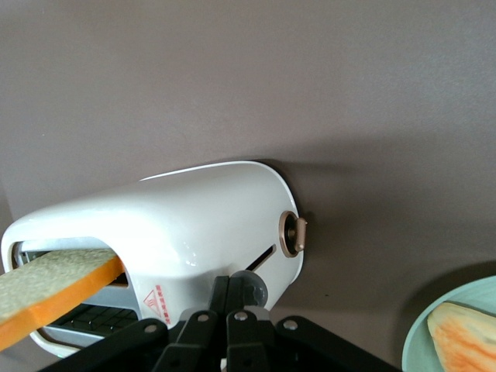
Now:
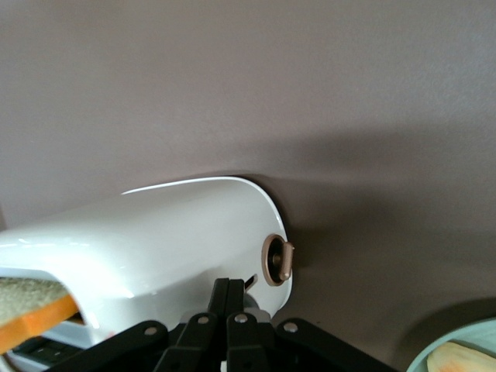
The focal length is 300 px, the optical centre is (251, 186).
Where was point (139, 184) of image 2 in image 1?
[154, 172]
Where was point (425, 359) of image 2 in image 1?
[425, 319]
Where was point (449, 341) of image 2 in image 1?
[445, 301]
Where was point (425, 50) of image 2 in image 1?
[423, 43]
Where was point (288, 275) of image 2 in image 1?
[302, 247]
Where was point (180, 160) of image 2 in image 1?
[195, 148]
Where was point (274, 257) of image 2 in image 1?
[289, 231]
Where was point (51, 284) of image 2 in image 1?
[92, 254]
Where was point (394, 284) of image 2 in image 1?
[396, 254]
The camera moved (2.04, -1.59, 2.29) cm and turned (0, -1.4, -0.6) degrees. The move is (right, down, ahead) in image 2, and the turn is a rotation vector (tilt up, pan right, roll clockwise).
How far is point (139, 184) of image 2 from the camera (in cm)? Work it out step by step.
Match in image 1: (154, 172)
Lens distortion: small
Corrected for the turn = (154, 172) rotated by (0, 1.4, 0.6) degrees = (162, 171)
Shift in x = 162 - 139 = 23 px
Pixels from centre = 162 - 251 = -89 px
Depth = (focal length * move right - pixels from centre * move ahead) / shift = (300 * 2.04 - (-89) * 2.29) / 23 = (612 - (-203.81)) / 23 = 815.81 / 23 = 35.5 cm
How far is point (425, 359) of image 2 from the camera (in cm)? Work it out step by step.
Match in image 1: (425, 319)
Lens distortion: small
Corrected for the turn = (425, 319) rotated by (0, 1.4, 0.6) degrees = (434, 323)
Shift in y = 323 - 359 = -36 px
Pixels from centre = 323 - 186 = 137 px
Depth = (focal length * move down - pixels from centre * move ahead) / shift = (300 * (-1.59) - 137 * 2.29) / (-36) = (-477 - 313.73) / (-36) = -790.73 / (-36) = 22.0 cm
